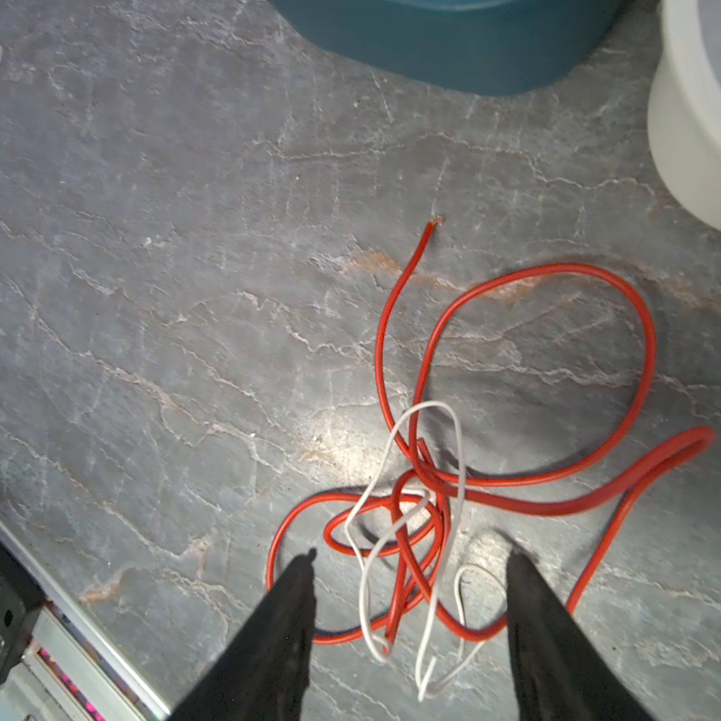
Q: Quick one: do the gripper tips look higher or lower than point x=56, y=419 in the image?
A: lower
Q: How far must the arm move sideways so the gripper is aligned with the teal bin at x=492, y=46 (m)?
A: right 0.026
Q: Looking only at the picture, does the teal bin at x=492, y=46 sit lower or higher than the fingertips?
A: higher
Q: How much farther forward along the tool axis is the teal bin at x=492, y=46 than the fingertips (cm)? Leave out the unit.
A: 7.7
